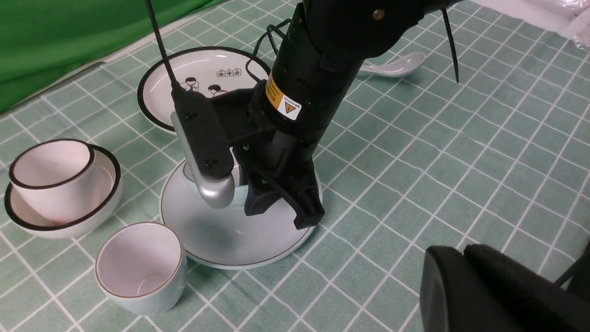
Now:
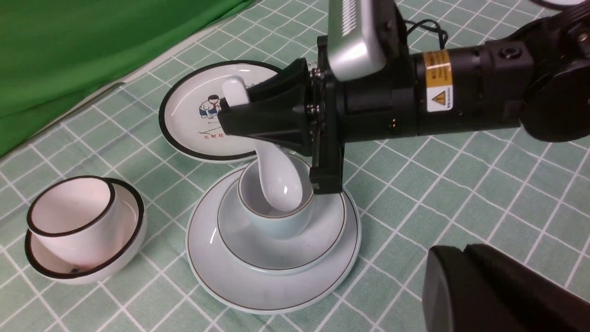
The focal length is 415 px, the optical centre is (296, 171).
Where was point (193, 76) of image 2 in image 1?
[171, 59]
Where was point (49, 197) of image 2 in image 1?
[31, 156]
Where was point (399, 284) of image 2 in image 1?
[353, 248]
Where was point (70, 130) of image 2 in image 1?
[50, 103]
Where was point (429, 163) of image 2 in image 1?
[387, 147]
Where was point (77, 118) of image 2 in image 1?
[57, 92]
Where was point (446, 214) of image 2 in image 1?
[399, 191]
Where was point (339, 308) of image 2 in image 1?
[298, 267]
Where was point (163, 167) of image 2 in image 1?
[140, 140]
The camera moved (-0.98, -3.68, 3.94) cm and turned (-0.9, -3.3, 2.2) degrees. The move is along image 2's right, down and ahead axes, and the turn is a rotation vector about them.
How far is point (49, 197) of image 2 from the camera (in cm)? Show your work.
Same point in image 1: (31, 156)
Lens distortion: small
Corrected for the turn = (31, 156) rotated by (0.9, 3.3, -2.2) degrees = (63, 159)
Disparity in y = 159 − 197 = -38 px
Pixels from centre = 159 − 171 = -12 px
Depth = (focal length × move down − pixels from centre × move ahead) ÷ disparity = (415 × (-3.68) − (-12) × 3.94) ÷ (-38) = (-1527.2 − (-47.28)) ÷ (-38) = -1479.92 ÷ (-38) = 38.9 cm
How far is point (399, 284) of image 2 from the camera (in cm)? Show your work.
Same point in image 1: (353, 248)
Lens distortion: small
Corrected for the turn = (353, 248) rotated by (0.9, 3.3, -2.2) degrees = (380, 239)
Disparity in y = 239 − 284 = -45 px
Pixels from centre = 239 − 171 = 68 px
Depth = (focal length × move down − pixels from centre × move ahead) ÷ disparity = (415 × (-3.68) − 68 × 3.94) ÷ (-45) = (-1527.2 − 267.92) ÷ (-45) = -1795.12 ÷ (-45) = 39.9 cm
